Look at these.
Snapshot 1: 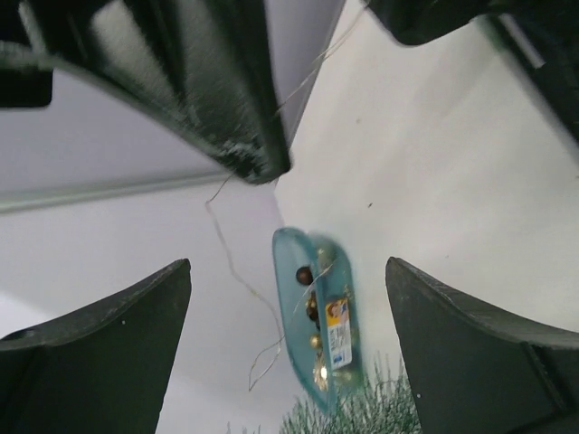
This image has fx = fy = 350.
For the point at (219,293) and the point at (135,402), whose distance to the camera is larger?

point at (219,293)

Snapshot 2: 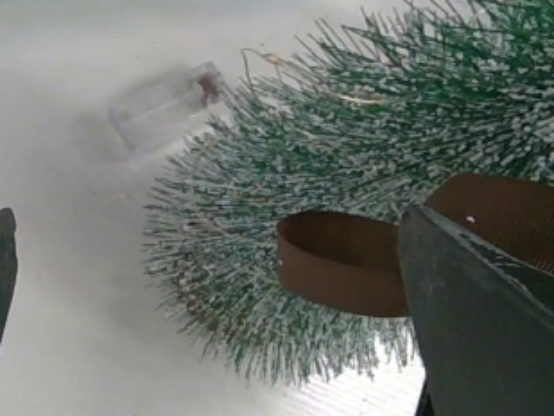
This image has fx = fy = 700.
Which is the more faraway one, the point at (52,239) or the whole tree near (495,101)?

point at (52,239)

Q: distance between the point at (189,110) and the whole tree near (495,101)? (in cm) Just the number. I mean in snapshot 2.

26.7

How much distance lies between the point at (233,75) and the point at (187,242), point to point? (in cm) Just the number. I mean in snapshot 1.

87.3

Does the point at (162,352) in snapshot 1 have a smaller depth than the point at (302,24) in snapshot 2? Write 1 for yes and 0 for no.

1

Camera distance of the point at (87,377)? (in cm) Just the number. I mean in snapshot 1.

7.3

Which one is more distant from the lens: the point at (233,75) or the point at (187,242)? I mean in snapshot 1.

point at (187,242)

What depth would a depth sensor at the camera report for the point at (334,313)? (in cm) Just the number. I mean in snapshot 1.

64.2

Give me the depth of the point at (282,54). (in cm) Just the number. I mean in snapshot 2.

48.7

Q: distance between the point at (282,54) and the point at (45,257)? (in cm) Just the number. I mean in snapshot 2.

21.5

